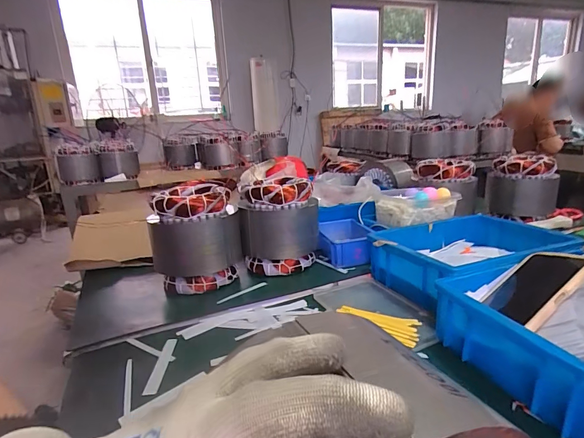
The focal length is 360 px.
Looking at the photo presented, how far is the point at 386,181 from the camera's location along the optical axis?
1.078 meters

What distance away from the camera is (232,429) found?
0.108 m

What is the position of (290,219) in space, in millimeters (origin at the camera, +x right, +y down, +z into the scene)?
(-2, 0, 647)

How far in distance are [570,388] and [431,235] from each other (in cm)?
38.3

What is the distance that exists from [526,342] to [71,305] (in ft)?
7.378

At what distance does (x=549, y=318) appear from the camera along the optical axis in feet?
1.277

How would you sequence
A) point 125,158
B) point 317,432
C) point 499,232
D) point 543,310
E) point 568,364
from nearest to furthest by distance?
point 317,432, point 568,364, point 543,310, point 499,232, point 125,158

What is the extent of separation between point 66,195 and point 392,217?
152.6 cm

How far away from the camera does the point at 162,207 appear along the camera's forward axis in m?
0.575

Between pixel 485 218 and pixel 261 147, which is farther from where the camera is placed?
pixel 261 147

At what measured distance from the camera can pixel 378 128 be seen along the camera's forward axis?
1.881 meters

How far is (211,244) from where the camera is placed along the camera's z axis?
0.580m

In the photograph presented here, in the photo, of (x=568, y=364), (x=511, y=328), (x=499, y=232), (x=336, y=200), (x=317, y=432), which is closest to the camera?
(x=317, y=432)

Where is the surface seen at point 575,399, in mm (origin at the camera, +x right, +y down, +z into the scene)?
(242, 154, 304)

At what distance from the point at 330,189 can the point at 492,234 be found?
0.319 meters

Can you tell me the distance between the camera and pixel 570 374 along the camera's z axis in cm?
30.3

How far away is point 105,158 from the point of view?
5.149 ft

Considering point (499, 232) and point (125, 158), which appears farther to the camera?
point (125, 158)

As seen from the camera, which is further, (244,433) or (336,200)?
(336,200)

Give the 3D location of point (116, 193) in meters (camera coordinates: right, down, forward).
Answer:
(-0.790, -0.116, 1.638)

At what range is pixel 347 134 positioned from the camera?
2.157m

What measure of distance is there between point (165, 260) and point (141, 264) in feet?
0.633

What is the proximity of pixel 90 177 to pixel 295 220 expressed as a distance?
130.8cm
